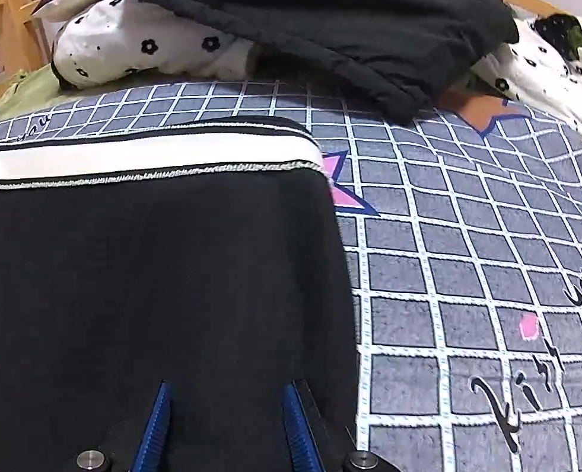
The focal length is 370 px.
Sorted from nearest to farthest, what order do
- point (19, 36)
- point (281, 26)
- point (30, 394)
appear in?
point (30, 394)
point (281, 26)
point (19, 36)

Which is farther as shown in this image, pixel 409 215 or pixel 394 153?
pixel 394 153

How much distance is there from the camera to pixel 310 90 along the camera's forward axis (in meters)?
0.458

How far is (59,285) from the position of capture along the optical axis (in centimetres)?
16.3

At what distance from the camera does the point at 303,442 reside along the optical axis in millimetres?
83

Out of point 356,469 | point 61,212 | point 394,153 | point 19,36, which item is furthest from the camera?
point 19,36

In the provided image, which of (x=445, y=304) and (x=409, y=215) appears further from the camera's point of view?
(x=409, y=215)

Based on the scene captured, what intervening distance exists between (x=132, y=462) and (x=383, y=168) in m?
0.300

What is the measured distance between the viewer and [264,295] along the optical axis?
0.495ft

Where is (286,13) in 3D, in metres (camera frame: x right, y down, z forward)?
(0.007, -0.272, 0.388)

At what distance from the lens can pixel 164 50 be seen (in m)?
0.487

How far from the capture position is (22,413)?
115mm

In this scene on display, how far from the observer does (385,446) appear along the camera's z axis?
0.465 ft

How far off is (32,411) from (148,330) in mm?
67

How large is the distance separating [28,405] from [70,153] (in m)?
0.177

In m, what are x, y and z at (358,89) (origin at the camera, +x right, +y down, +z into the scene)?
(0.079, -0.165, 0.385)

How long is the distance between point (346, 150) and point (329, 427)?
285 millimetres

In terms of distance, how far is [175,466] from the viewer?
0.104m

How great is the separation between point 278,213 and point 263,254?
25mm

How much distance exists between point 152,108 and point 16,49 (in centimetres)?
80.9

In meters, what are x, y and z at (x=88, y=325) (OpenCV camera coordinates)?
(-0.093, 0.040, 0.148)

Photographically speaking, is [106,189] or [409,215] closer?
[106,189]

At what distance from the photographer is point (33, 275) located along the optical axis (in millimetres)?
167
